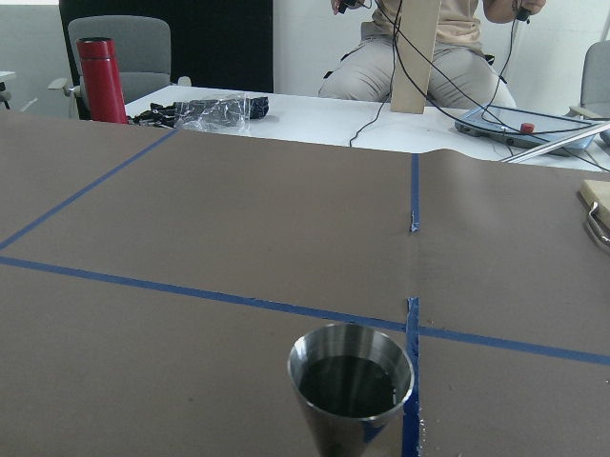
Is the surface at (435, 217) less than 0.8 metres from the camera? Return a boolean.
Answer: true
What's the distance to the surface at (433, 361) from the camera position?
Answer: 0.326 metres
I'm checking: the surface at (298, 152) further than 1.7 metres from the camera? Return a boolean.
Answer: false
Compute the depth of the surface at (181, 124) in camera coordinates.
Answer: 0.953 metres
Tell me the distance from the viewpoint to the surface at (449, 122).
Answer: 1.183 metres
depth from camera for the surface at (32, 299)
Answer: 0.374 metres
Distance of the surface at (181, 124) relative to the surface at (435, 217)?
Answer: 0.642 metres
Checking: how far is the surface at (460, 201) from my camera right now?
Answer: 0.552 metres
